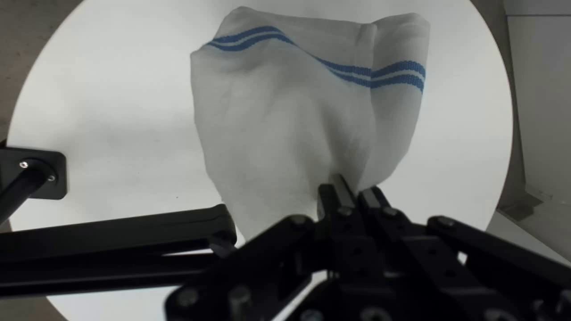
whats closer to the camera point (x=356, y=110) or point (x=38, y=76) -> point (x=356, y=110)
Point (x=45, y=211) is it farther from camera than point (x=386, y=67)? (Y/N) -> Y
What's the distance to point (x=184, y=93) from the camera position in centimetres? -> 49.0 cm
